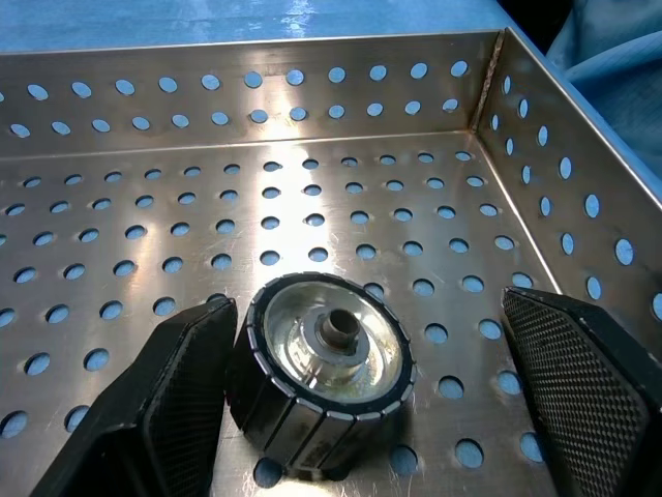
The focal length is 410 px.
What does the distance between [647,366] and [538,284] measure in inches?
2.67

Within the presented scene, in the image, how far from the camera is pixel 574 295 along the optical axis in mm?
121

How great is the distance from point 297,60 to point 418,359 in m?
0.12

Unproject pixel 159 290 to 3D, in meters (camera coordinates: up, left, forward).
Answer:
(-0.012, 0.053, 0.125)

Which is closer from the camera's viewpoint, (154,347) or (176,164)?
(154,347)

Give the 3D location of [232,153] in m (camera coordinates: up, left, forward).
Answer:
(0.041, 0.041, 0.170)

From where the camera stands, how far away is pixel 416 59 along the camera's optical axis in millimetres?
157

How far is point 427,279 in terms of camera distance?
13.0 centimetres

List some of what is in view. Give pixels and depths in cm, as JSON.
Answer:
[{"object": "metal roller", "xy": [321, 367], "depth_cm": 8.3}]

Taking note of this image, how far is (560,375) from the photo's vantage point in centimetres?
8.1

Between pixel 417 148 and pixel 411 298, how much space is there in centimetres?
7.8

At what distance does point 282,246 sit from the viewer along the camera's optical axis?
0.14 metres

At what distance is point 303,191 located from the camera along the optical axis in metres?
0.16

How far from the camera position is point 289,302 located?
0.298 ft

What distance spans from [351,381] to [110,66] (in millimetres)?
141

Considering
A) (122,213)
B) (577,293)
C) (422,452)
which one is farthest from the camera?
(122,213)

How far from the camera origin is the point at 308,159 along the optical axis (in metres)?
0.17

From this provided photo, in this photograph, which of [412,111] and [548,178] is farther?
[412,111]
